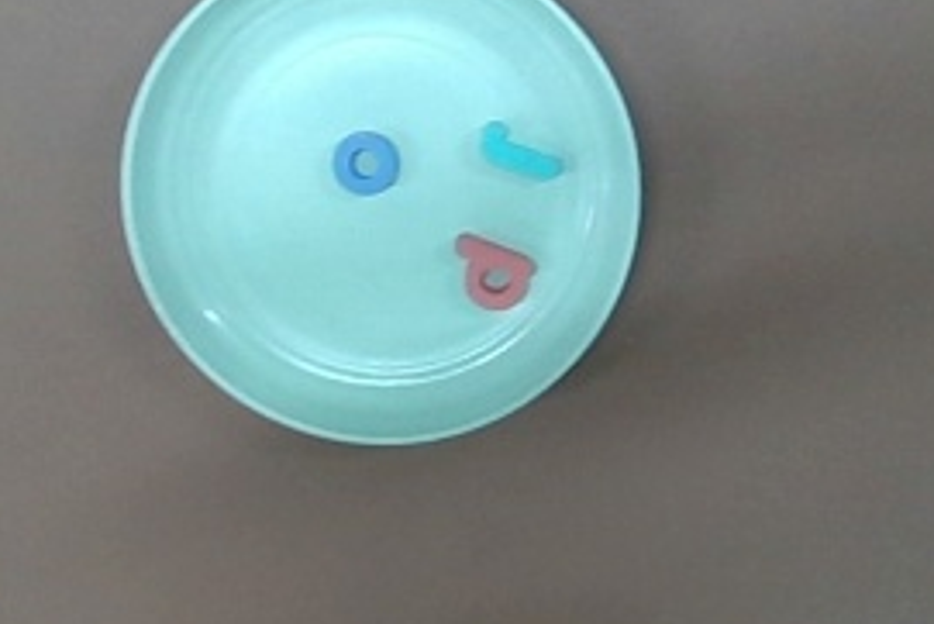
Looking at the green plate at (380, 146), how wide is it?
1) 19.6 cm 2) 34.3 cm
1
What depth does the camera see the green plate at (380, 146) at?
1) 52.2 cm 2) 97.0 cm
1
